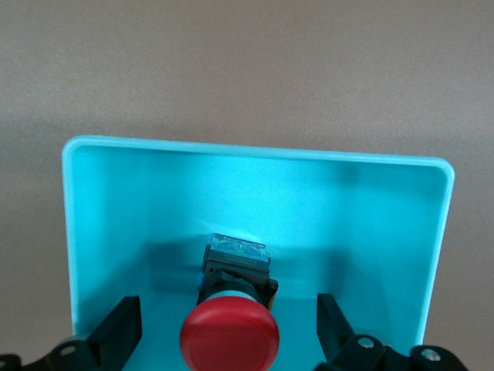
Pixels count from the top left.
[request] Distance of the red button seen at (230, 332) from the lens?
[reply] 0.114 metres
